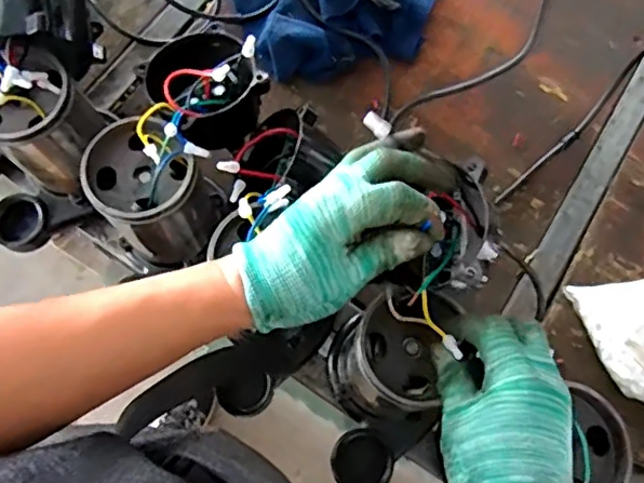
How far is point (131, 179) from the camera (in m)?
0.521
